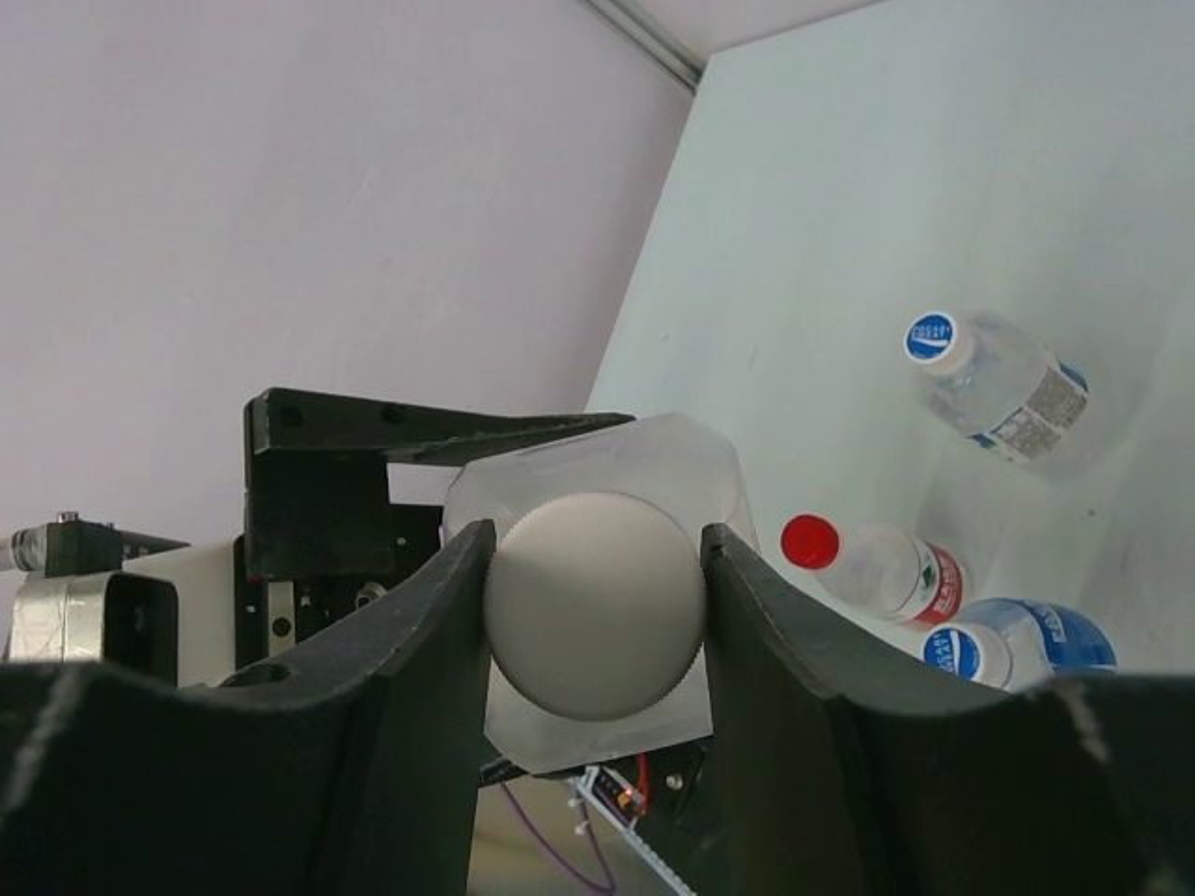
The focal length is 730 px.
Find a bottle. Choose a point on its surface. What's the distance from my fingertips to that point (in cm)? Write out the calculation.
Where the fingertips would meet: at (599, 535), depth ≈ 14.9 cm
Bottle: at (882, 570), depth ≈ 45.0 cm
Forward = object depth − fingertip depth = 45.0 − 14.9 = 30.1 cm
Right of the fingertips ≈ 17.2 cm
Down from the fingertips ≈ 5.6 cm
Total distance = √(forward² + right² + down²) = √(30.1² + 17.2² + 5.6²) = 35.1 cm
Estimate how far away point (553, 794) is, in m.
0.790
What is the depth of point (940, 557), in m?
0.490
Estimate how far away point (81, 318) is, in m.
0.654
